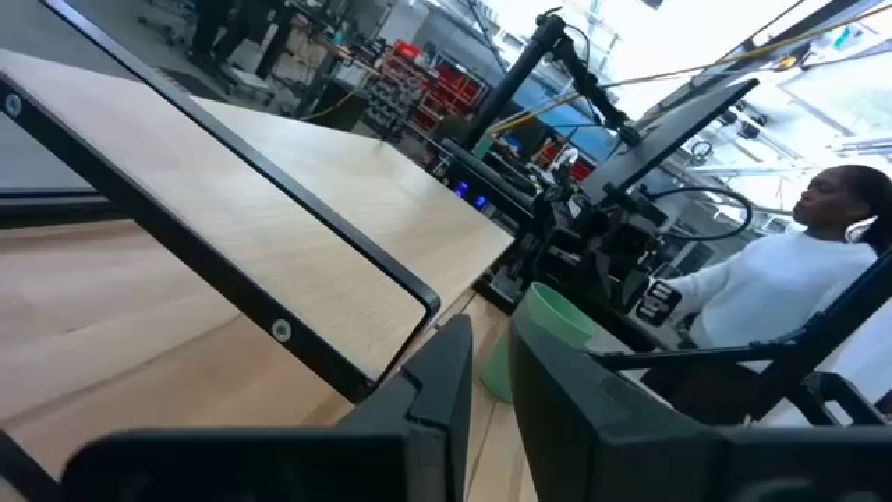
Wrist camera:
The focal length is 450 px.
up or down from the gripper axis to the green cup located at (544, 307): down
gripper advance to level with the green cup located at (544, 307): 312 millimeters
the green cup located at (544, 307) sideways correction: right: 83 millimeters
